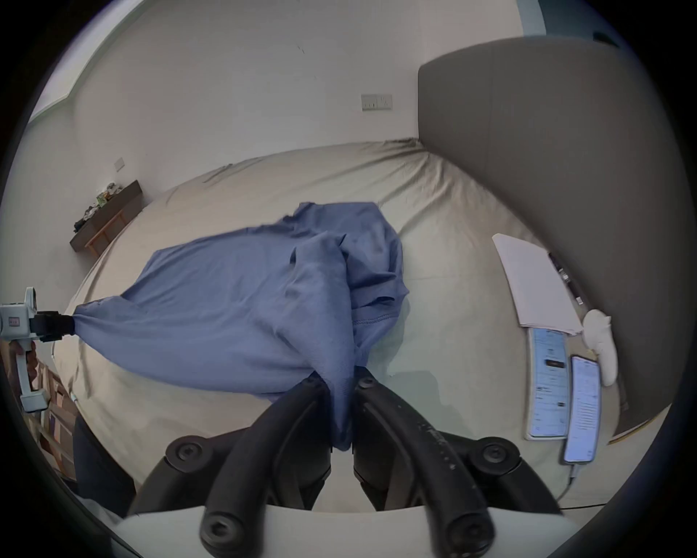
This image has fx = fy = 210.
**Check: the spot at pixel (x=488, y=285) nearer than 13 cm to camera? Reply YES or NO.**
NO.

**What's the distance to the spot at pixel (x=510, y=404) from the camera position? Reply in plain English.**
It's roughly 15.5 cm from the lens.

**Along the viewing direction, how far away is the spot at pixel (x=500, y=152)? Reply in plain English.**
It's 38.7 cm away.

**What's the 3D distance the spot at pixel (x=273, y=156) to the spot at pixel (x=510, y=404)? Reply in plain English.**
Around 137.7 cm, point to point.

